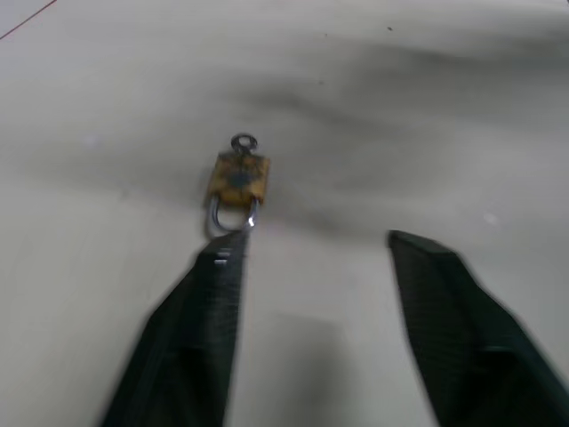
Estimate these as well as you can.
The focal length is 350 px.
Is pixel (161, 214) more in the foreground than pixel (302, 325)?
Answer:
No
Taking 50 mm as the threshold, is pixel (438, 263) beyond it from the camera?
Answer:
Yes
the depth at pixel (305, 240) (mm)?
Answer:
About 142 mm
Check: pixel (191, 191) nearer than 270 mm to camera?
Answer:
Yes
